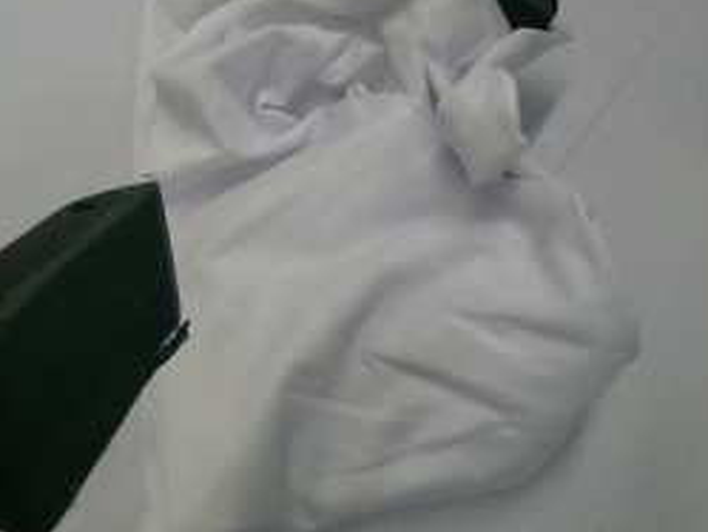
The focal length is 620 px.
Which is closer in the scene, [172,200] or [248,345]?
[248,345]

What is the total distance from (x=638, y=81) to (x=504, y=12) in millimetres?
103

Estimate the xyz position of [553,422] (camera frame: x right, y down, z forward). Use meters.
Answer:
(0.053, 0.042, 0.160)

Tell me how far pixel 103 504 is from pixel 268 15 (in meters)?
0.166

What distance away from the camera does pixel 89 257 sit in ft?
0.240

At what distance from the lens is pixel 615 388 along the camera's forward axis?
20.1 centimetres

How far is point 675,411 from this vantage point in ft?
0.652

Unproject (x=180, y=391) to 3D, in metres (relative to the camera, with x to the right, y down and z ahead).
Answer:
(-0.043, 0.031, 0.162)

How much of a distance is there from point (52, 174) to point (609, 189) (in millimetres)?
204

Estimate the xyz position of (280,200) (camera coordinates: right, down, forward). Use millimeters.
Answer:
(-21, -19, 185)

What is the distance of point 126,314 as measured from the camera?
0.081m

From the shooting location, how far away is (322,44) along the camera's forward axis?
0.217m

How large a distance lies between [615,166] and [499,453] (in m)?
0.140

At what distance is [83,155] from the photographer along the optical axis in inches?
8.96

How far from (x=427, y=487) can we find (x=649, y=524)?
0.258 feet

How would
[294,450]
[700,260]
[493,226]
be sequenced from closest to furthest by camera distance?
[294,450] → [493,226] → [700,260]

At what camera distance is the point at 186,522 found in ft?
0.480

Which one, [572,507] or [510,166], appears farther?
[572,507]

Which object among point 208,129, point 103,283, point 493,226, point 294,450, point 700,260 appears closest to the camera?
point 103,283

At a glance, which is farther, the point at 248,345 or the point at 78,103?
the point at 78,103

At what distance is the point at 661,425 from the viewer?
19.6cm

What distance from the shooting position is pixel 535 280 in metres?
0.163

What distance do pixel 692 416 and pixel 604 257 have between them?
3.31 inches
